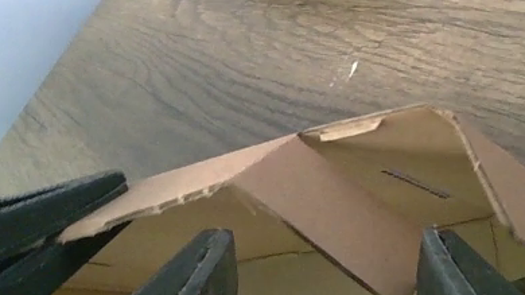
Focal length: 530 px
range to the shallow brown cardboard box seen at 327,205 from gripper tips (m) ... 0.03
